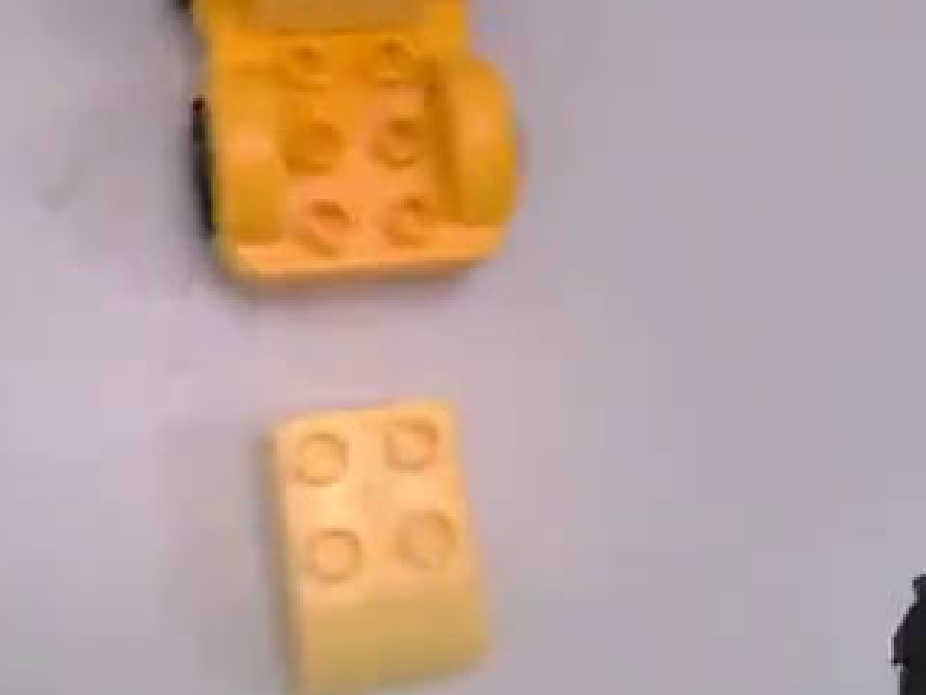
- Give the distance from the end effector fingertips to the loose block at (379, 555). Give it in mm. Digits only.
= 99
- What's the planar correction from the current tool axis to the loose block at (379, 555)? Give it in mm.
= right: 3; down: 61
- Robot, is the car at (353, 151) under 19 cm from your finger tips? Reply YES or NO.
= YES
